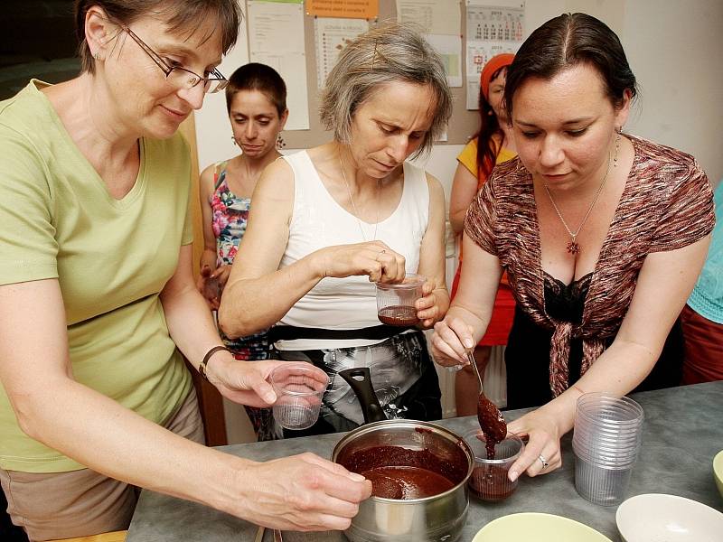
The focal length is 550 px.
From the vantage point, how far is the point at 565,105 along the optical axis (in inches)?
47.3

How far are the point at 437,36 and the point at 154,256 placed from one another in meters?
2.23

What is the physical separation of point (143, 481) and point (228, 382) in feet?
1.29

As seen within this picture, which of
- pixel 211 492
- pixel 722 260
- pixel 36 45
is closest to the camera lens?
pixel 211 492

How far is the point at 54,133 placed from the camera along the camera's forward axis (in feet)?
3.46

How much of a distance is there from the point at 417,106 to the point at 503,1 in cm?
195

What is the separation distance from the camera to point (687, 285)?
4.29 feet

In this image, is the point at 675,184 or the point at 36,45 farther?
the point at 36,45

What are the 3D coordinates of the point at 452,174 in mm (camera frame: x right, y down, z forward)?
(511, -541, 3113)

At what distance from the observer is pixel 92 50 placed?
3.51ft

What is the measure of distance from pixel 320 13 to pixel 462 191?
1.13 metres

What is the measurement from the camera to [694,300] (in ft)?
7.28

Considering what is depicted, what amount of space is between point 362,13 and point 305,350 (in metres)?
1.96

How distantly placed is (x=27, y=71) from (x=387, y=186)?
6.89 feet

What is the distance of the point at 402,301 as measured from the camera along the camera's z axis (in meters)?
1.41

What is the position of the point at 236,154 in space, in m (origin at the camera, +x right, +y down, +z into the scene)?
(-0.62, -0.58, 2.73)

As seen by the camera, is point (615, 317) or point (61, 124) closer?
point (61, 124)

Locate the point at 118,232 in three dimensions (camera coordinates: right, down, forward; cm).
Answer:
(-52, -8, 119)

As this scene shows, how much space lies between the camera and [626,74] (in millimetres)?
1260

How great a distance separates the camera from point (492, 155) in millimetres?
2826

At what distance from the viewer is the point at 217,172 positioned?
8.29 feet

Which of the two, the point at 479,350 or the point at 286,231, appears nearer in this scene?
the point at 286,231

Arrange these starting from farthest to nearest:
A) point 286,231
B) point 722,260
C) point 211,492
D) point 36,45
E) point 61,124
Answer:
point 36,45 → point 722,260 → point 286,231 → point 61,124 → point 211,492
